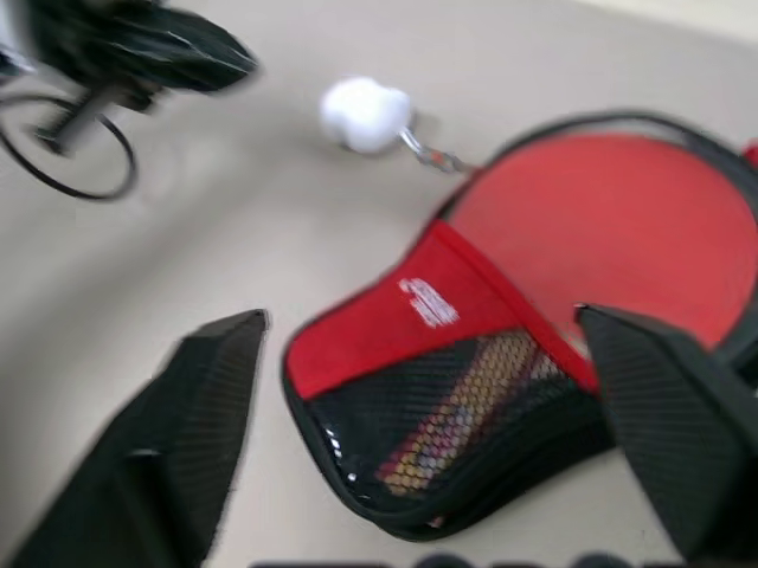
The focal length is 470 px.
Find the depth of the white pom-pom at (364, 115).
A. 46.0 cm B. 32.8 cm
B
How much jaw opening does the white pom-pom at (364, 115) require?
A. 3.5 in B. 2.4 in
B
